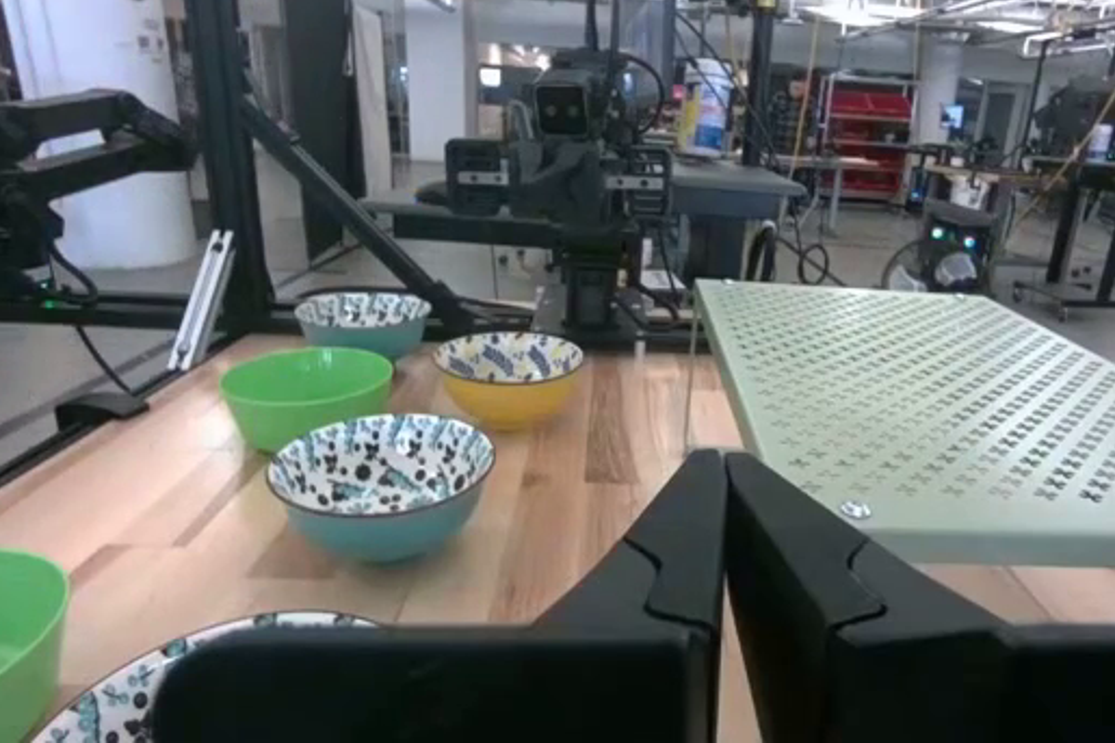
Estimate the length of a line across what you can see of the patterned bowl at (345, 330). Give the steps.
True size ≈ 10.3 cm
Opposite edges: (302, 326), (423, 326)
Apparent size = 423 - 302 = 121 px
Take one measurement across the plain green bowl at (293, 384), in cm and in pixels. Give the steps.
True size ≈ 11.7 cm
Opposite edges: (234, 416), (387, 360)
Apparent size = sqrt((387 - 234)^2 + (416 - 360)^2) = 163 px
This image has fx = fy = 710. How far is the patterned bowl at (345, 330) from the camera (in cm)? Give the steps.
Distance = focal length * true size / apparent size = 710 * 10.3 / 121 = 60.4 cm
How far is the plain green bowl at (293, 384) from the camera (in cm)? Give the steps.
Distance = focal length * true size / apparent size = 710 * 11.7 / 163 = 51.0 cm
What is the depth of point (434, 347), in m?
0.737
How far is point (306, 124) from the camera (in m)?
3.626
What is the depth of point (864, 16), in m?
4.071
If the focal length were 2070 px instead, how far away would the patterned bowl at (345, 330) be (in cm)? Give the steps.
Distance = focal length * true size / apparent size = 2070 * 10.3 / 121 = 176.2 cm
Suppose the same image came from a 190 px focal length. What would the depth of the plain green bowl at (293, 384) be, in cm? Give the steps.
Distance = focal length * true size / apparent size = 190 * 11.7 / 163 = 13.6 cm
